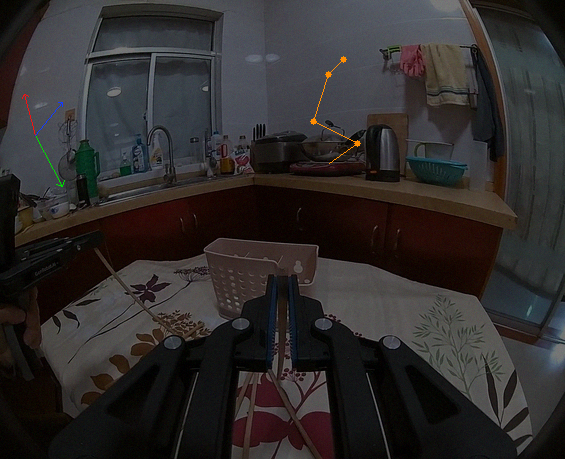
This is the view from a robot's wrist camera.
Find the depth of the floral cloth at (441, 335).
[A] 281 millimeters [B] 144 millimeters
A

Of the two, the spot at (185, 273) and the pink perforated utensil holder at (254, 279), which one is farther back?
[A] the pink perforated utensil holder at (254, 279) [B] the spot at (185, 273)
B

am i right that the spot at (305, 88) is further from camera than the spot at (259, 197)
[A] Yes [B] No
A

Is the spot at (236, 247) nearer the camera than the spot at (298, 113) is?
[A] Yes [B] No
A

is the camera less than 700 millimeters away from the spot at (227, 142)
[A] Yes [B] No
B

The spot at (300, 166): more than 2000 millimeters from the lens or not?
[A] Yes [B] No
B

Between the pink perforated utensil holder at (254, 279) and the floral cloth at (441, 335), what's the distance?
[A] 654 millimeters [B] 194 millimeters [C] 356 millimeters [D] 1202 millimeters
C

